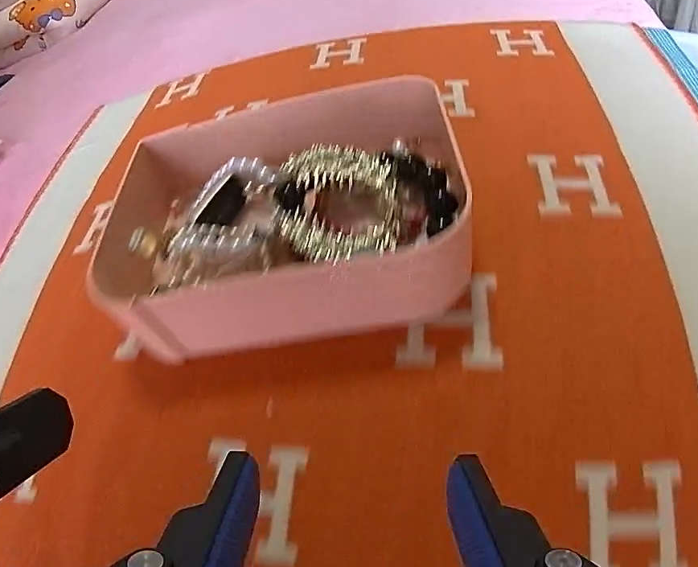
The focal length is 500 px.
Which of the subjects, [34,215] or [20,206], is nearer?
[34,215]

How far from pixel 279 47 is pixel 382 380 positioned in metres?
0.670

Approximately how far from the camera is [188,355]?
0.223 m

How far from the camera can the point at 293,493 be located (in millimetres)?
175

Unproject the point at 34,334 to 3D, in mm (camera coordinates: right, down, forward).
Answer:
(-200, 26, 267)

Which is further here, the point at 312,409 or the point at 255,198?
the point at 255,198

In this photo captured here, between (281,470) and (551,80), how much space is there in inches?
11.74

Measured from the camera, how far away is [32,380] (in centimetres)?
24.4

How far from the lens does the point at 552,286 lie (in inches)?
8.07

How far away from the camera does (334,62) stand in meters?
0.372

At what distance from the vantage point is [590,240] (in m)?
0.215

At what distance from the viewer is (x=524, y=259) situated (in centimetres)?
21.7

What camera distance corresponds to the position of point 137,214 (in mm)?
257

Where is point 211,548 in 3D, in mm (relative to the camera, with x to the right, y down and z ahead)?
(-25, 47, 77)

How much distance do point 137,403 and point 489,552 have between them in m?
0.189

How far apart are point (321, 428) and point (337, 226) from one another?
0.100 metres

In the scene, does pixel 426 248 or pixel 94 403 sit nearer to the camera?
pixel 426 248

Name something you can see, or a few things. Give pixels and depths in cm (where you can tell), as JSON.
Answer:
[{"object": "gold chain bracelet", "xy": [338, 205]}, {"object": "white pearl necklace", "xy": [217, 244]}, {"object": "pink jewelry box", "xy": [315, 306], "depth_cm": 19.7}]
